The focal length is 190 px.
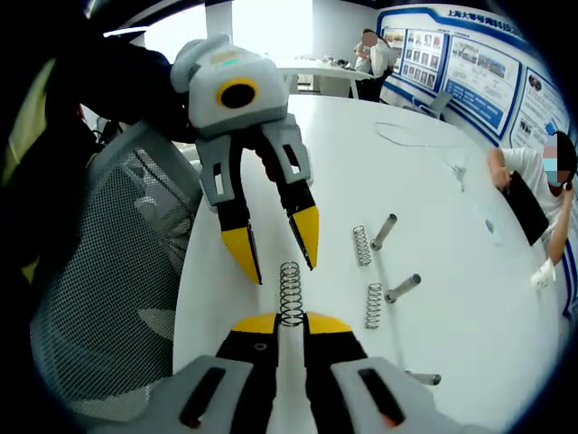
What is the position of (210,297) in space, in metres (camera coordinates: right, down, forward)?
(-0.093, 0.086, 0.192)

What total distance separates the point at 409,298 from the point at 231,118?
264 mm

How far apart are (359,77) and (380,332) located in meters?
2.315

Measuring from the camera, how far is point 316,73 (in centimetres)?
158.0

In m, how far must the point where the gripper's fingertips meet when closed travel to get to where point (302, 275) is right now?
0.087

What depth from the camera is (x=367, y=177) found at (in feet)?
1.057

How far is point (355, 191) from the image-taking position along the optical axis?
299 millimetres

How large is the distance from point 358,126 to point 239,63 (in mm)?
482

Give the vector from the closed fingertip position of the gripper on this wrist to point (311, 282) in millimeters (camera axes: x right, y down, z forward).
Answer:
(17, 5, 81)

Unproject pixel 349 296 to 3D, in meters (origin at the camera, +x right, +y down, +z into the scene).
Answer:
(0.064, 0.082, 0.196)

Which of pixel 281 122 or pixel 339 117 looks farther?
pixel 339 117

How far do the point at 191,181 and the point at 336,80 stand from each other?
2941mm

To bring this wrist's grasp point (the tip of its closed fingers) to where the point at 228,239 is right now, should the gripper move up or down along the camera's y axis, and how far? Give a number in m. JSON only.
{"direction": "up", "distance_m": 0.050}

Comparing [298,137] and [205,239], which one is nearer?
[298,137]

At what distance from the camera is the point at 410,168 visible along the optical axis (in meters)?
0.352

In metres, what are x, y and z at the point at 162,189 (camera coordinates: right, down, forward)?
(-0.204, -0.053, 0.245)

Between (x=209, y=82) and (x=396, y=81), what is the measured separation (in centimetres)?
409.4

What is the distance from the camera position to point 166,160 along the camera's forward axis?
0.798 feet

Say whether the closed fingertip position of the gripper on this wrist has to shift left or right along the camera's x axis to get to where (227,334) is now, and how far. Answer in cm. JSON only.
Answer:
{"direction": "left", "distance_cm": 7.3}

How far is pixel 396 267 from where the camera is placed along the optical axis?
8.52 inches

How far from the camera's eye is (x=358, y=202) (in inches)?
11.15

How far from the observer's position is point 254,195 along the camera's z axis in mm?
289

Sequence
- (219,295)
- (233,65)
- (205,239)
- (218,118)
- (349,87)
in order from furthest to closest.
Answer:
(349,87) → (205,239) → (219,295) → (218,118) → (233,65)

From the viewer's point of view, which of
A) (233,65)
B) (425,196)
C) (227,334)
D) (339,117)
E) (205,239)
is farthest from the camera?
(339,117)

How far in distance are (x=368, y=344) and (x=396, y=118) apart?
2.372 ft

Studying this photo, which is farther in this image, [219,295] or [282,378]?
[219,295]

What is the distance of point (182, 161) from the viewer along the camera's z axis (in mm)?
268
